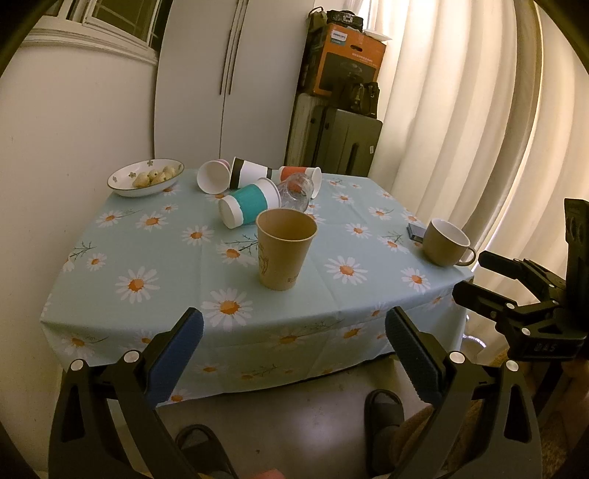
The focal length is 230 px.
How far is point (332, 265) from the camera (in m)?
0.35
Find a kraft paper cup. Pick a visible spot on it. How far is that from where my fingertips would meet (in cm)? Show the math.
Where the fingertips would meet: at (295, 305), depth ≈ 13.1 cm
Kraft paper cup: at (283, 247), depth ≈ 23.8 cm
Forward = object depth − fingertip depth = 23.8 − 13.1 = 10.7 cm
Right of the fingertips ≈ -1.3 cm
Down from the fingertips ≈ -3.4 cm
Distance = √(forward² + right² + down²) = √(10.7² + (-1.3)² + (-3.4)²) = 11.3 cm
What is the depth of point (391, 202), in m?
0.62
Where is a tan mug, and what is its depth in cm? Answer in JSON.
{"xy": [446, 243], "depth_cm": 36.0}
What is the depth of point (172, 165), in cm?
50.1
